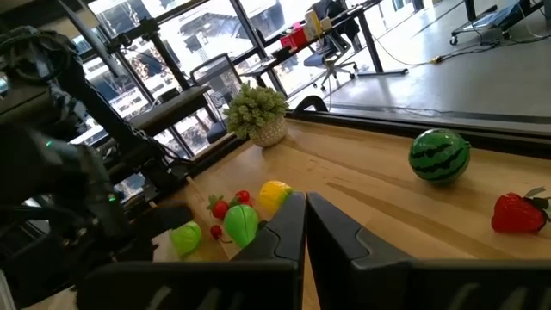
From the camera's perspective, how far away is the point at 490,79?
7.306 ft

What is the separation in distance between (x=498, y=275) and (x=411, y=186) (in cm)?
33.8

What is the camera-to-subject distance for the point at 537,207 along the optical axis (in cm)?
22.3

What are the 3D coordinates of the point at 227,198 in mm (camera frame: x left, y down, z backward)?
(103, 83, -558)

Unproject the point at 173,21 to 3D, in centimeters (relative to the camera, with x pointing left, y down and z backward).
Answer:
(125.5, -159.0, -328.7)

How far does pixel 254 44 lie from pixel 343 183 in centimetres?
356.6

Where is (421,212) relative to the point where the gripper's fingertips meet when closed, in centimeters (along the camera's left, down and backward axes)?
(-14.4, 4.2, -19.5)

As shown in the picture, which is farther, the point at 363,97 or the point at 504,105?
the point at 363,97

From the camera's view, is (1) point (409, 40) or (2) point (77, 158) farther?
(1) point (409, 40)

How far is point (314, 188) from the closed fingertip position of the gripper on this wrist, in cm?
33.7

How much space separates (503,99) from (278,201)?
7.371 feet

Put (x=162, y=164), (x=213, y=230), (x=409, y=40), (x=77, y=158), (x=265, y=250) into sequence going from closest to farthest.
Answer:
(x=265, y=250) → (x=77, y=158) → (x=213, y=230) → (x=162, y=164) → (x=409, y=40)

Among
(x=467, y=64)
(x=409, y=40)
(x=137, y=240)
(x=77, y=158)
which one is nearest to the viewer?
(x=77, y=158)

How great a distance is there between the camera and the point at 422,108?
93.87 inches

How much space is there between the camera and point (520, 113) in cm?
175.3

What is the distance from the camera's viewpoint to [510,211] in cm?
23.3

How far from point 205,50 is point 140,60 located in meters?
0.756

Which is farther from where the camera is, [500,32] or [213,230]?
[500,32]

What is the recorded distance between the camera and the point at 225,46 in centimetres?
353.5

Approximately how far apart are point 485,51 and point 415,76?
0.635m

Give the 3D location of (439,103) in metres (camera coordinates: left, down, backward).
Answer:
(-1.325, -0.438, -2.310)

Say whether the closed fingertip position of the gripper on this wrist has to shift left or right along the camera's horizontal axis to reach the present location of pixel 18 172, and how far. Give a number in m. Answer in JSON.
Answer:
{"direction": "left", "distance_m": 0.230}

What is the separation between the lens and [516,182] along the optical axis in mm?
279

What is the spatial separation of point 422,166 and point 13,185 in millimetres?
390

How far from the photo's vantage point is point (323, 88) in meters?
3.792

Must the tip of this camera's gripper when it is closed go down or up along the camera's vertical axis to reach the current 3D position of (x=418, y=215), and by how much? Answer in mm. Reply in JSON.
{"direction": "down", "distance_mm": 45}

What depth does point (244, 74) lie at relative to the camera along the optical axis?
295.9 centimetres
